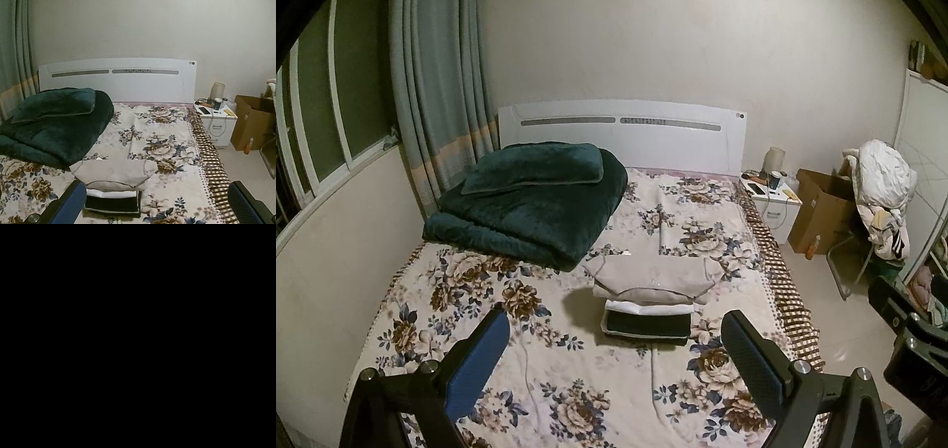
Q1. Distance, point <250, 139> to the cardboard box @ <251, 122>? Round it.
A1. around 24 cm

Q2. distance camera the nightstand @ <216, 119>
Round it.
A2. around 155 cm

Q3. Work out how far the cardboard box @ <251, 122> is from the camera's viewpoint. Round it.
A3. around 150 cm

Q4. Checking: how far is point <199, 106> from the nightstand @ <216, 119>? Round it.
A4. around 23 cm

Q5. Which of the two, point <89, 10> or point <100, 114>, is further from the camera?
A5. point <89, 10>

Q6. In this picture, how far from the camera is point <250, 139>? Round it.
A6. around 161 cm

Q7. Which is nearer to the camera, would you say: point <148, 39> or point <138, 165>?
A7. point <138, 165>

